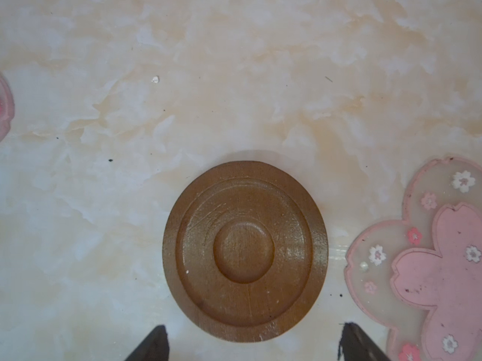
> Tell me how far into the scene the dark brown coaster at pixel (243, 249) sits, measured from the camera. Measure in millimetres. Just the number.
167
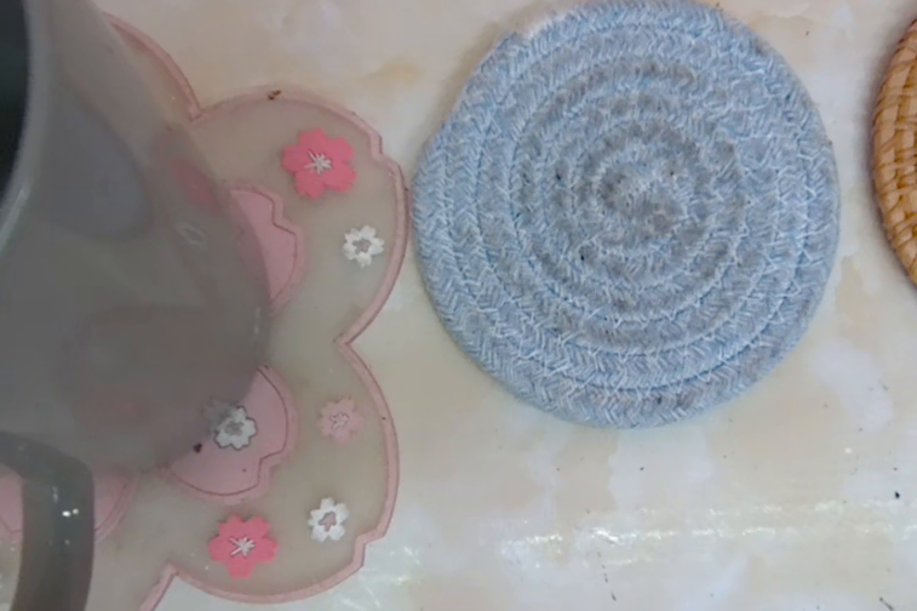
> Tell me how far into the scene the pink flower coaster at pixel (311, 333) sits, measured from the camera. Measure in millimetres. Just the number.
205
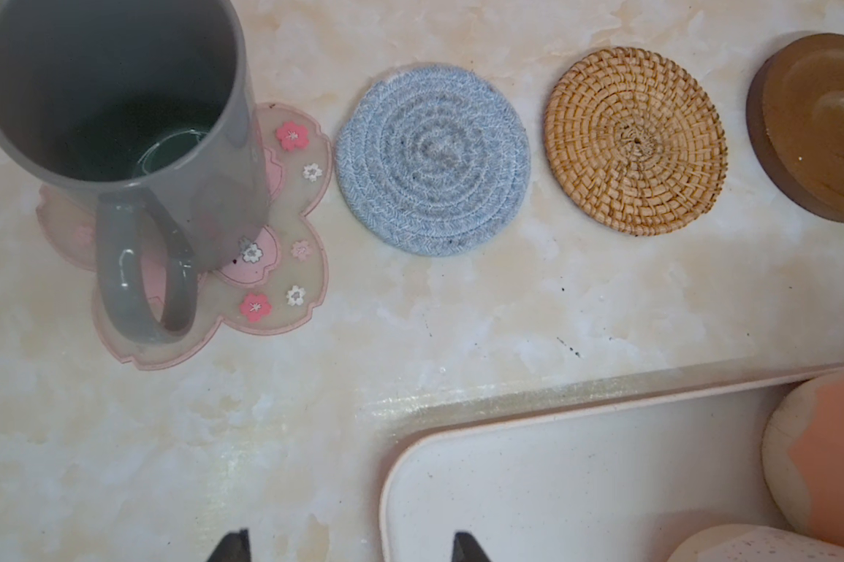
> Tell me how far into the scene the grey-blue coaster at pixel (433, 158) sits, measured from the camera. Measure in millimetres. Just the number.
271
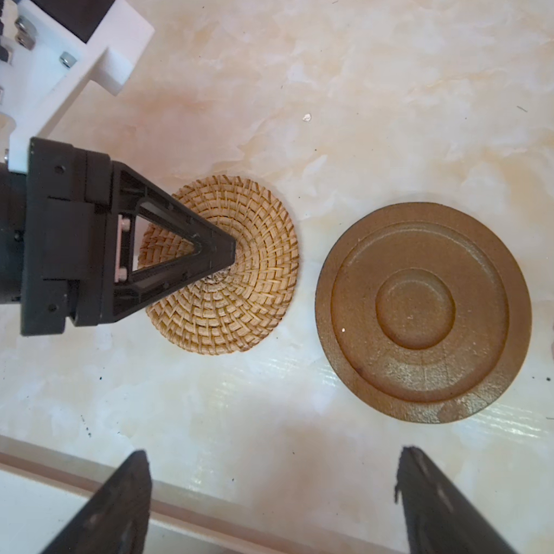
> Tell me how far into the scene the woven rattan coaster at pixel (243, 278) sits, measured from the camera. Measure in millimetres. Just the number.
223
